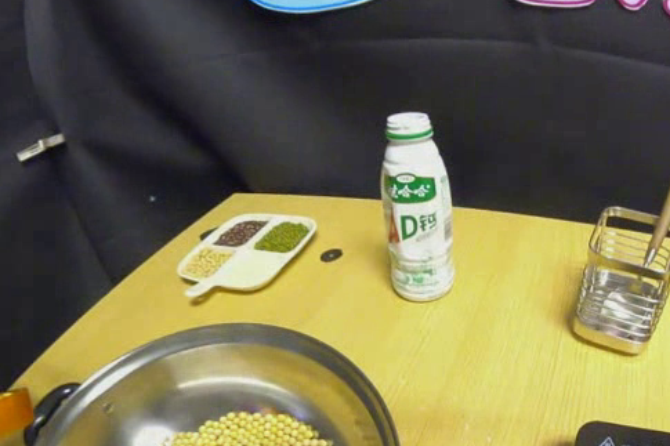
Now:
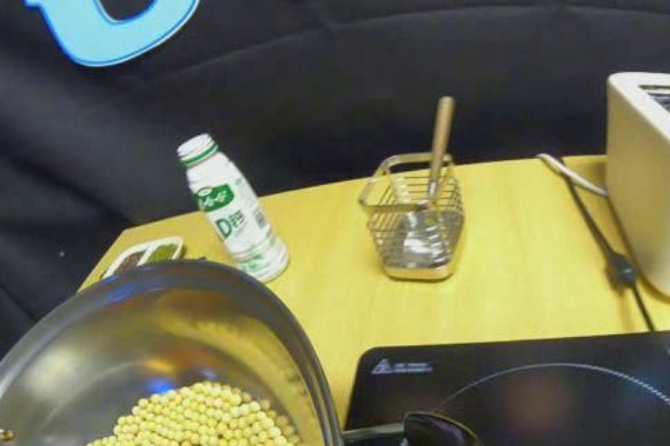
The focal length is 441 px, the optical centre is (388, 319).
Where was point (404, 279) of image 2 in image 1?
[592, 343]
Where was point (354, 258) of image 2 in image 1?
[531, 305]
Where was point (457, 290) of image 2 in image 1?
[647, 369]
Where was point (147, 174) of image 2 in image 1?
[288, 140]
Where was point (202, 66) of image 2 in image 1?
[388, 44]
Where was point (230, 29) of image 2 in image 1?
[433, 14]
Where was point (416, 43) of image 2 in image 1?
[623, 90]
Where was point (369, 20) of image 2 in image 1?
[581, 50]
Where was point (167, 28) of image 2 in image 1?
out of view
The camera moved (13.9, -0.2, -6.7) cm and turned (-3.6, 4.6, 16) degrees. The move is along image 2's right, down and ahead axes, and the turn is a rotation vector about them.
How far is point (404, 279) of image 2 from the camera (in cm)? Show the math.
Same point in image 1: (592, 343)
Lens distortion: too large to triangulate
Estimated depth ≈ 46.7 cm
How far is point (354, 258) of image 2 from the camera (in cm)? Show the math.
Same point in image 1: (531, 305)
Lens distortion: too large to triangulate
Estimated depth ≈ 51.5 cm
